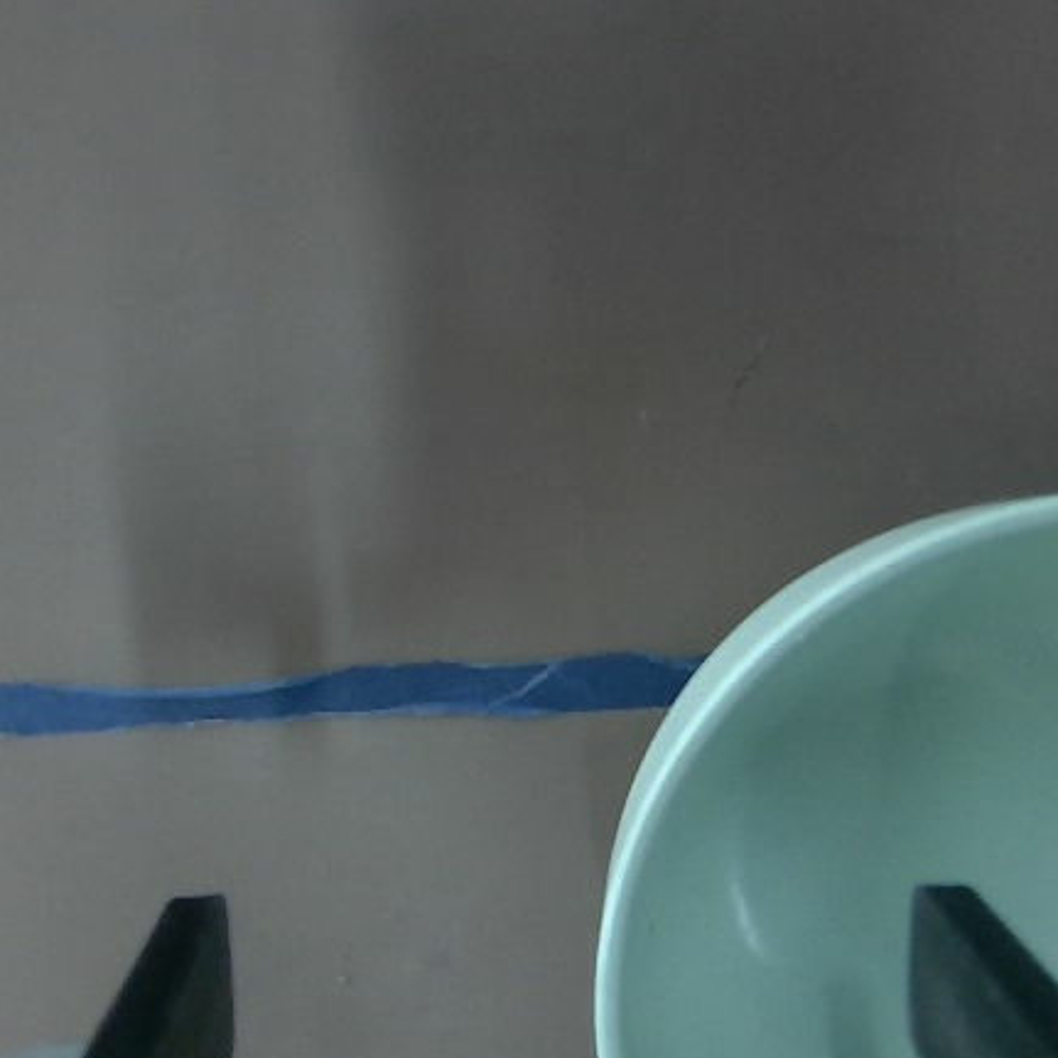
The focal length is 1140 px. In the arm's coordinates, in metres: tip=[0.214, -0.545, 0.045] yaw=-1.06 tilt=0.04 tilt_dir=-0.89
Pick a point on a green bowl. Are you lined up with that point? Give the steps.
Green bowl: at (1000, 700)
Spot straight below the gripper: (537, 806)
Error right in the image ~ 0.077 m
Error up in the image ~ 0.020 m
Image right, in the arm's axes = (cos(yaw), sin(yaw)) = (cos(-1.06), sin(-1.06)) = (0.489, -0.872)
Image up, in the arm's axes = (-sin(yaw), cos(yaw)) = (0.872, 0.489)
Move = error right * image right + error up * image up = 0.077 * (0.489, -0.872) + 0.020 * (0.872, 0.489) = (0.055, -0.057) m
New position = tip + move = (0.214, -0.545) + (0.055, -0.057) = (0.269, -0.602) m
Distance to move = sqrt(0.055**2 + (-0.057)**2) = 0.079 m
Lined up (within 0.02 m)? 0.079 >= 0.02, so no
